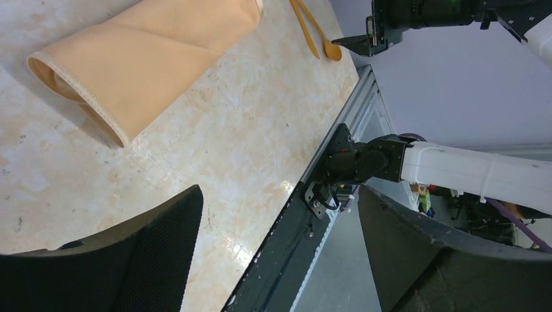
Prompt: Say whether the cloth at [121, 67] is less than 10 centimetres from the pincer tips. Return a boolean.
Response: False

